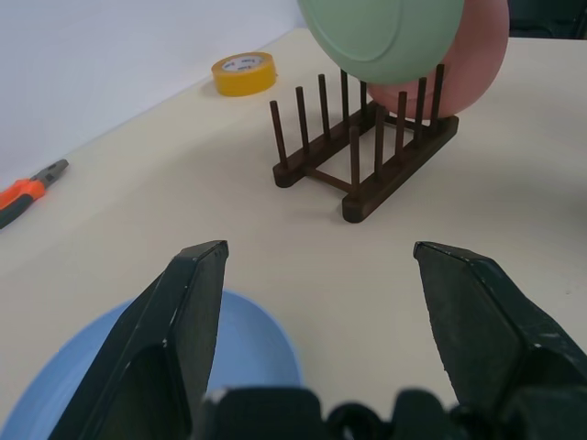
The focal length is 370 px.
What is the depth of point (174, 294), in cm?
6.8
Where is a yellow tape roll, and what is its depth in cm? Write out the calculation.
Location: (245, 73)
Endpoints: (214, 80), (274, 68)
Size in the image = √((274 − 214)² + (80 − 68)²) = 61 px
Physical size ≈ 9.9 cm
Depth = focal length × physical size / size in the image = 370 × 9.9 / 61 = 60.0 cm
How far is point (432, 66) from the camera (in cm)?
30.8
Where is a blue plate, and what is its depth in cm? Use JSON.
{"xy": [255, 353], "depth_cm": 24.3}
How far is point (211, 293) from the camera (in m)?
0.08
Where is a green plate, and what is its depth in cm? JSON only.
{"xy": [383, 41], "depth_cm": 30.2}
